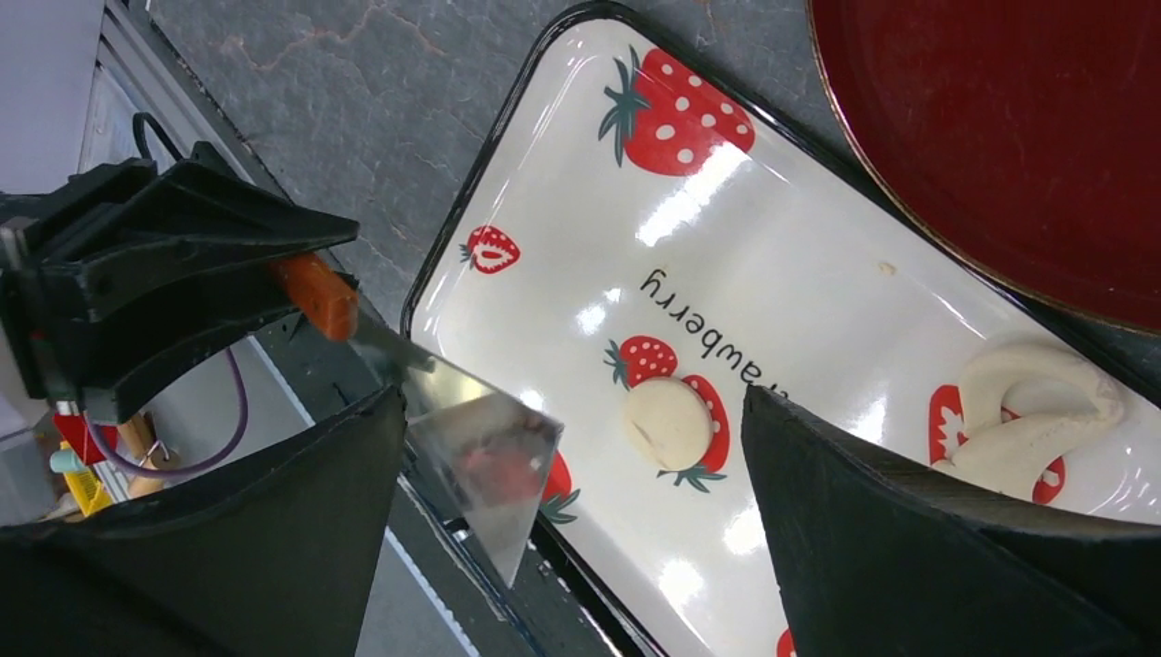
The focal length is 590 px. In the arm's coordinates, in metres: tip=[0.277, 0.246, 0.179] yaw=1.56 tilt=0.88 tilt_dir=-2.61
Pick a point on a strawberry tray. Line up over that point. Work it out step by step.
Strawberry tray: at (663, 245)
Going straight down, the gripper lands at: (756, 316)
Gap right in the image ≈ -0.050 m
Gap up in the image ≈ 0.034 m
Image right, in the arm's axes = (cos(yaw), sin(yaw)) = (cos(1.56), sin(1.56)) = (0.011, 1.000)
Image up, in the arm's axes = (-sin(yaw), cos(yaw)) = (-1.000, 0.011)
Move = gap right × image right + gap up × image up = -0.050 × (0.011, 1.000) + 0.034 × (-1.000, 0.011) = (-0.035, -0.050) m
Target = tip + move = (0.277, 0.246) + (-0.035, -0.050) = (0.242, 0.196) m
Distance to move = √((-0.035)² + (-0.050)²) = 0.061 m
Lined up to begin with (within 0.02 m)? 0.061 ≥ 0.02, so no
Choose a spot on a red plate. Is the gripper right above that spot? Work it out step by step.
Red plate: at (997, 95)
Going straight down, the gripper lands at: (756, 316)
Gap right in the image ≈ 0.090 m
Gap up in the image ≈ 0.094 m
Image right, in the arm's axes = (cos(yaw), sin(yaw)) = (cos(1.56), sin(1.56)) = (0.011, 1.000)
Image up, in the arm's axes = (-sin(yaw), cos(yaw)) = (-1.000, 0.011)
Move = gap right × image right + gap up × image up = 0.090 × (0.011, 1.000) + 0.094 × (-1.000, 0.011) = (-0.093, 0.091) m
Target = tip + move = (0.277, 0.246) + (-0.093, 0.091) = (0.184, 0.337) m
Distance to move = √((-0.093)² + 0.091²) = 0.130 m
Lined up (within 0.02 m)? 0.130 ≥ 0.02, so no
